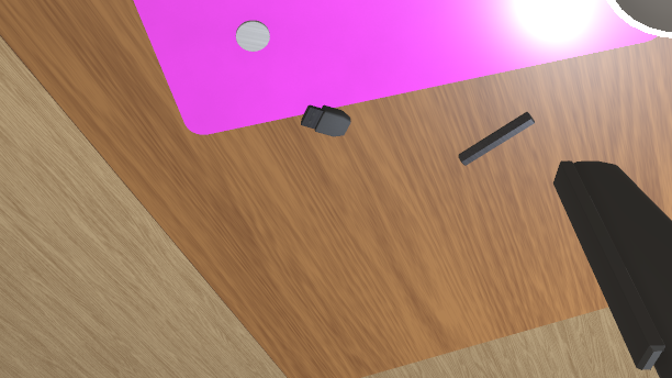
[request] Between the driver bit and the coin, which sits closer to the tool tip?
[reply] the coin
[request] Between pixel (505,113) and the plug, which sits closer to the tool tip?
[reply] the plug
